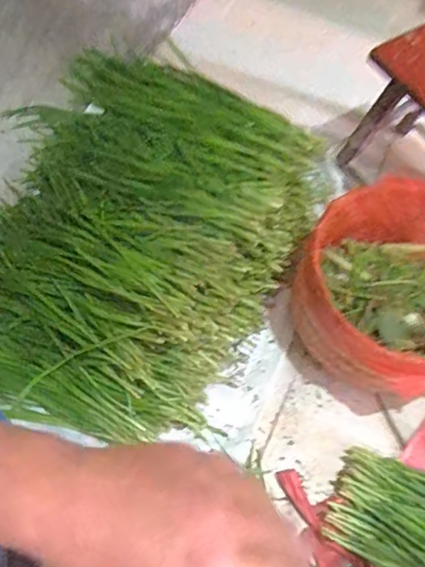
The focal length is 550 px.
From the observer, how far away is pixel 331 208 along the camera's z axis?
31.25 inches

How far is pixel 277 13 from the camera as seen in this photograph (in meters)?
1.262

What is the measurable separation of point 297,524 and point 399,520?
13.6 centimetres

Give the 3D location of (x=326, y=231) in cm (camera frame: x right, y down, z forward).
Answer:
(15.8, -7.5, 80.3)

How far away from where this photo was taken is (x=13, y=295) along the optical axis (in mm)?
838

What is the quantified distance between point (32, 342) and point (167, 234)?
26.5cm

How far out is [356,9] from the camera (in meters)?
1.294

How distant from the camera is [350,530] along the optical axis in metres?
0.790

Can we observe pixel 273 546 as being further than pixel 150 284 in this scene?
No

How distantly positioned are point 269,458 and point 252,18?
0.954 meters

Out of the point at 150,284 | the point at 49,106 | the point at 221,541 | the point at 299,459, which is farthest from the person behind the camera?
the point at 49,106

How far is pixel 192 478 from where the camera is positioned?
0.985 ft

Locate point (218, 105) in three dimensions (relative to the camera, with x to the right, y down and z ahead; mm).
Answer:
(6, -338, 1036)

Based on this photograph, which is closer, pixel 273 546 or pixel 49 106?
pixel 273 546

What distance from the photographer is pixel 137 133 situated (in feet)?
3.259

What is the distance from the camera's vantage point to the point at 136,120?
1.029 metres

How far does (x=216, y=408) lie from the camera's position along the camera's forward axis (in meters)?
0.845

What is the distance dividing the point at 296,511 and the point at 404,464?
0.172 meters

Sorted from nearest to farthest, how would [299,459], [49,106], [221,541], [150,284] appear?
[221,541]
[150,284]
[299,459]
[49,106]

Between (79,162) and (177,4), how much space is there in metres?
0.470

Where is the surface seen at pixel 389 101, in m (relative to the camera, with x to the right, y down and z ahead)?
(0.274, -0.289, 0.894)

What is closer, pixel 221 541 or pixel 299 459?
pixel 221 541

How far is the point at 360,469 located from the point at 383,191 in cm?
39.8
